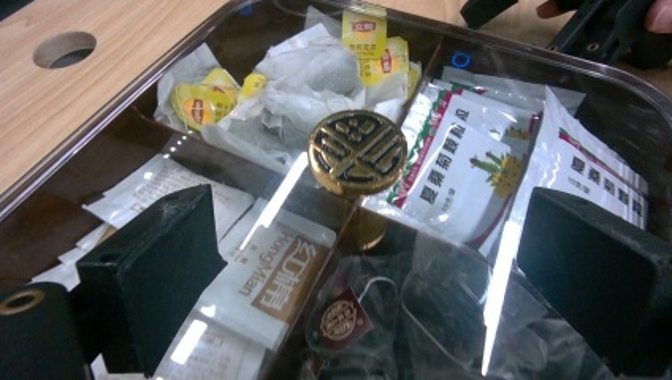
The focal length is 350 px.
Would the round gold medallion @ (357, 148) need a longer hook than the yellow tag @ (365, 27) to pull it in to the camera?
no
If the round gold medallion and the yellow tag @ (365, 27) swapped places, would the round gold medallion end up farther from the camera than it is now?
yes
